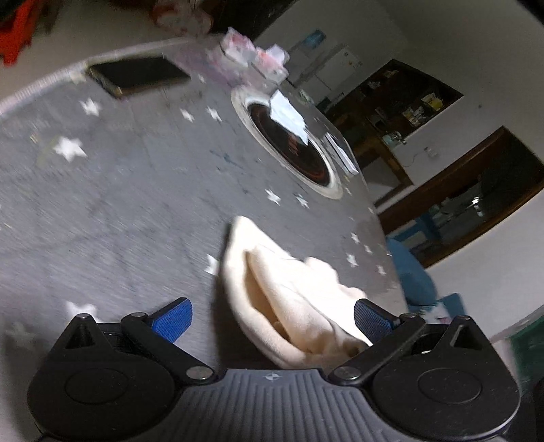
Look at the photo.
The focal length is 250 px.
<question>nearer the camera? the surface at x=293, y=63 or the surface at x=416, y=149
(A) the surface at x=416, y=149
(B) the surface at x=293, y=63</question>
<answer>A</answer>
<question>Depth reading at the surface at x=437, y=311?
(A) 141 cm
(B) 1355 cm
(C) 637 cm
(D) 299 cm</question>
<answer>A</answer>
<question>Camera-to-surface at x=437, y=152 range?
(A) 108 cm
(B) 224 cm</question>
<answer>B</answer>
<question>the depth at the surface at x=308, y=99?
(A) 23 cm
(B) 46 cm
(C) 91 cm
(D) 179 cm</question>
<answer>C</answer>
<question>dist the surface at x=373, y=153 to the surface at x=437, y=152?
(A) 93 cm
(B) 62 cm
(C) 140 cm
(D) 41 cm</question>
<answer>A</answer>
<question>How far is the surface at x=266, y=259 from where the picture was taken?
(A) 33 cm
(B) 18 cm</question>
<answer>B</answer>
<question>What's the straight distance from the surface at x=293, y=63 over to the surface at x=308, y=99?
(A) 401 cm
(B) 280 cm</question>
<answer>A</answer>
